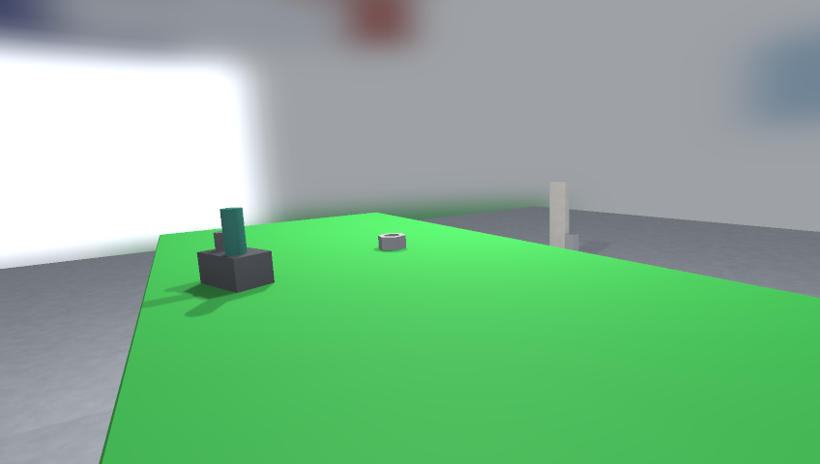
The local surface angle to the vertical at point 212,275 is 0 degrees.
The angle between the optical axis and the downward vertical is 81 degrees.
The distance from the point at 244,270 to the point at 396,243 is 9.7 in.
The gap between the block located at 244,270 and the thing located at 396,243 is 7.8 in.
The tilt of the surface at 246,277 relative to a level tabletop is 90 degrees.
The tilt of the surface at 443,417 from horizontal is 0 degrees.
